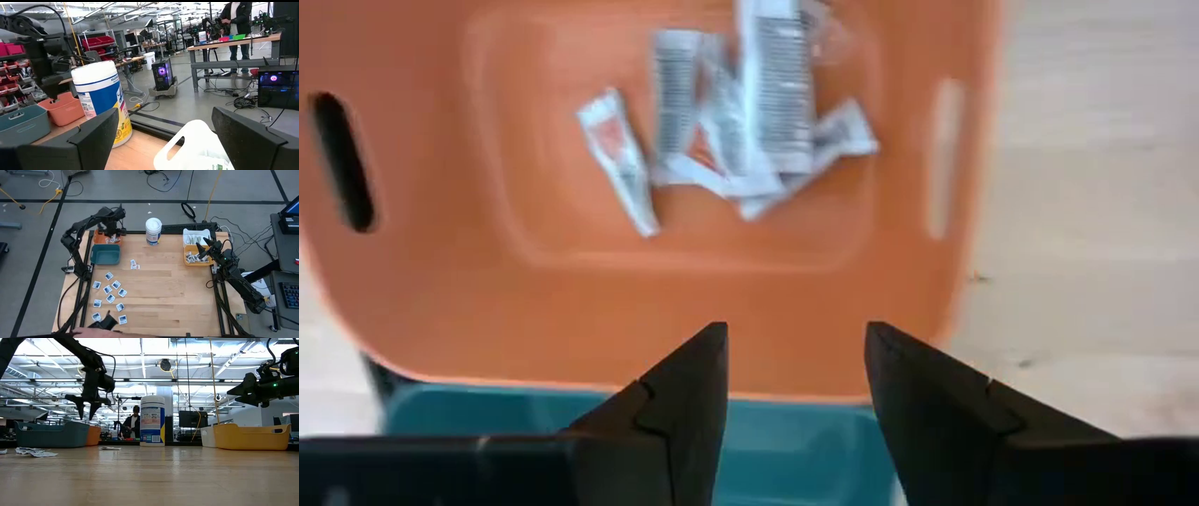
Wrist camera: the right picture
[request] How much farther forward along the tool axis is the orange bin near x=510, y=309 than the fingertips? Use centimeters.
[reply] 8.0 cm
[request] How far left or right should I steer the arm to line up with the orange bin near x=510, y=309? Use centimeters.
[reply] left: 11.5 cm
